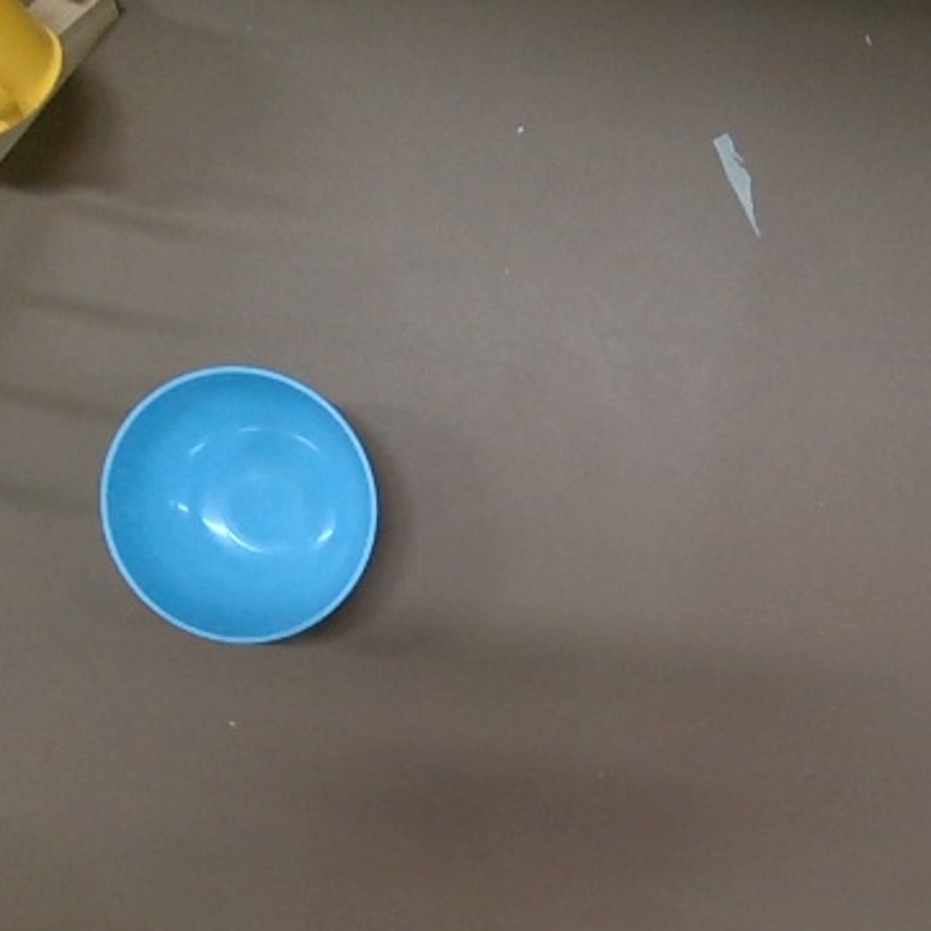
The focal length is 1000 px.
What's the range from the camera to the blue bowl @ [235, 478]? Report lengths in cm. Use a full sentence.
The distance between the lens and the blue bowl @ [235, 478] is 52.4cm.

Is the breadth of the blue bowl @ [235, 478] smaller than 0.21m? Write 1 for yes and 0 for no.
1

